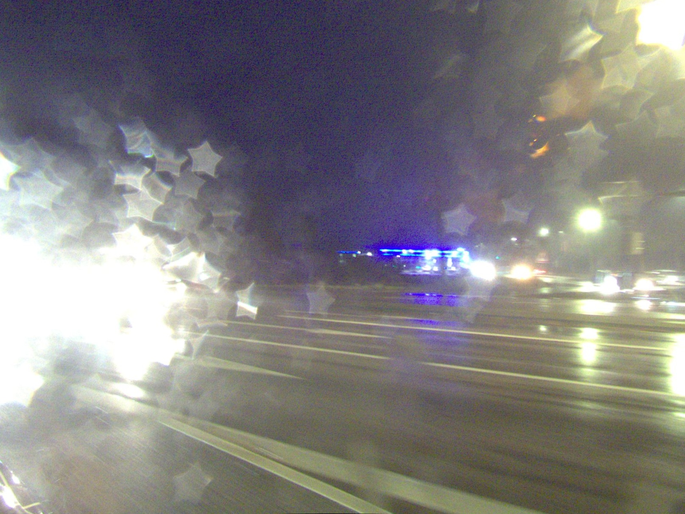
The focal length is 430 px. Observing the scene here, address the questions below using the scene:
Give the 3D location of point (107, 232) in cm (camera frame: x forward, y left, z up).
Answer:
(5601, 3115, 318)

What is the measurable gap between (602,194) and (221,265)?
3109 centimetres

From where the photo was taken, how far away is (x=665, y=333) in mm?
10003

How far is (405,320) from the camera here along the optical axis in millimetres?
11366

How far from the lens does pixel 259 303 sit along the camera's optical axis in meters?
16.1

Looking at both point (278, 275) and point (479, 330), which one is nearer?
point (479, 330)

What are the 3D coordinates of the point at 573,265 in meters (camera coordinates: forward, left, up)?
(23.59, -12.60, -0.44)

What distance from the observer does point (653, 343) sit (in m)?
8.07

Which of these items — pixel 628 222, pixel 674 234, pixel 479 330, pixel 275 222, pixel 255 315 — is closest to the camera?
pixel 479 330

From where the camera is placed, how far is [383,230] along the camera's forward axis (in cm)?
6674

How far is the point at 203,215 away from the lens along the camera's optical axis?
176ft

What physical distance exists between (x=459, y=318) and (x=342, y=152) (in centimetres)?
1099

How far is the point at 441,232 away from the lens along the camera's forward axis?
35354mm

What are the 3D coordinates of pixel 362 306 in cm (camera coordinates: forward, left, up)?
(1427, -66, -160)

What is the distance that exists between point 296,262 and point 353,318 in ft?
78.1

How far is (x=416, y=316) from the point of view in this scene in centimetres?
1300

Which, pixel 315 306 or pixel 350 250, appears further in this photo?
pixel 350 250

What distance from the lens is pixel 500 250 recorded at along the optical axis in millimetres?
38082

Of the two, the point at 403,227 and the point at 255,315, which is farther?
the point at 403,227

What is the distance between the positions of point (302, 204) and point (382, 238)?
24.0 meters

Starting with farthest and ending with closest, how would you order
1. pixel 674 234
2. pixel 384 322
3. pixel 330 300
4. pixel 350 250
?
pixel 674 234
pixel 350 250
pixel 330 300
pixel 384 322

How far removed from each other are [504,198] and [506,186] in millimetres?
8540

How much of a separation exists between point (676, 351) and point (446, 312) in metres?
5.93
